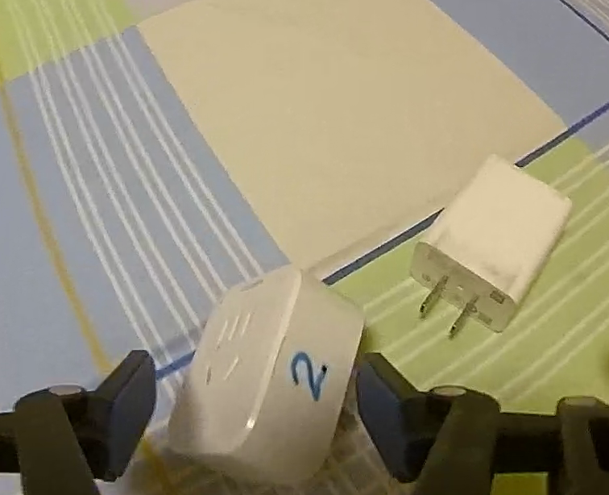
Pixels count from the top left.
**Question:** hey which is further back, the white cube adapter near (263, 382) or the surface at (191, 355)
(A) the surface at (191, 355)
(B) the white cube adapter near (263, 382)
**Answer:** A

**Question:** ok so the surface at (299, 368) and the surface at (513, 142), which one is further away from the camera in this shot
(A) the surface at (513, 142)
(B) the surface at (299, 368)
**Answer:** A

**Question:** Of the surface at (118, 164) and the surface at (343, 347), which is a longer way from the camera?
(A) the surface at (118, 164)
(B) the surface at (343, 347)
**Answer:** A

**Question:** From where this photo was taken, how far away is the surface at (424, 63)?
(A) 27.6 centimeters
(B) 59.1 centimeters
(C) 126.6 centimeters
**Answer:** A

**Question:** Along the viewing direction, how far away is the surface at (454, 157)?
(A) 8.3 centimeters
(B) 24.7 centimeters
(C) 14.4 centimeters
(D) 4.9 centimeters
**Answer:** B

